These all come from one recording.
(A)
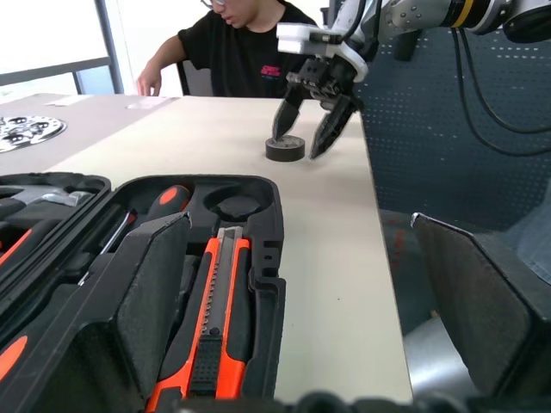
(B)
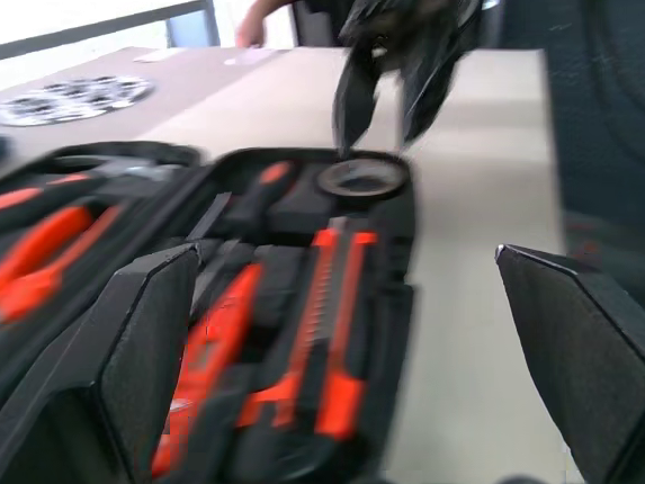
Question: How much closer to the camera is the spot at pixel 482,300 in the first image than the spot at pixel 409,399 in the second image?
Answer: 94 millimetres

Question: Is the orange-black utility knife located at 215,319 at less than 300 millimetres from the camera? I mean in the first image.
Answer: yes

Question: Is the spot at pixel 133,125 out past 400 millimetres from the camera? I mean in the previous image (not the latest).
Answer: yes

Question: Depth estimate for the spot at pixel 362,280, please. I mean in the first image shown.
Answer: 220 millimetres

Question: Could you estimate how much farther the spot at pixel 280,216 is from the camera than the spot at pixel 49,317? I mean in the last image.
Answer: 70 millimetres

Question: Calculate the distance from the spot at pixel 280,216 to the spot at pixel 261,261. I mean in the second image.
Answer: 42 millimetres

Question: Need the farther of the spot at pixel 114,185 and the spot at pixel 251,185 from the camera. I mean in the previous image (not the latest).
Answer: the spot at pixel 114,185

